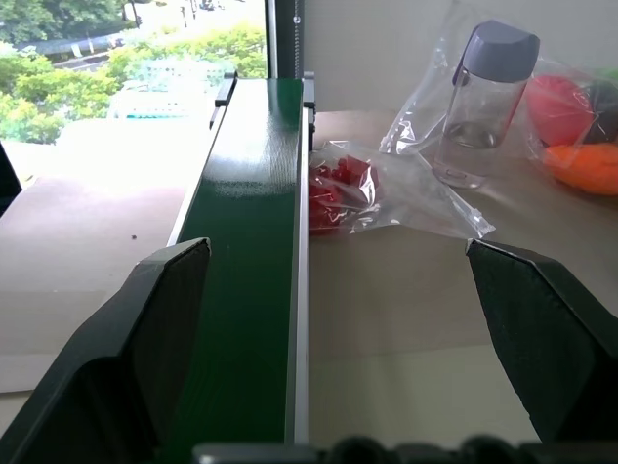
(1) Which of the two, point [168, 190] or point [496, 332], is further from the camera?
(1) point [168, 190] (2) point [496, 332]
Solution: (1) point [168, 190]
(2) Work out how far point [137, 281] is from the camera's viewpoint.
(1) 27 cm (2) 7 cm (3) 14 cm (4) 4 cm
Solution: (2) 7 cm
(3) Which one is closer to the lens, point [300, 115] or point [20, 386], in this image?
(1) point [300, 115] (2) point [20, 386]
Solution: (2) point [20, 386]
(4) Tell me how far into the scene point [226, 125] sits, measured from the camera.
(1) 36 cm (2) 303 cm (3) 149 cm (4) 74 cm
Solution: (1) 36 cm
(5) Estimate the true distance between point [20, 386] and point [137, 281].
(1) 212 cm (2) 105 cm (3) 26 cm (4) 52 cm
Solution: (3) 26 cm
(6) Depth estimate for point [561, 108], please.
(1) 19 cm (2) 40 cm (3) 13 cm (4) 27 cm
Solution: (2) 40 cm
(7) How far is point [561, 108] from point [226, 125]?
(1) 35 cm (2) 60 cm
Solution: (1) 35 cm
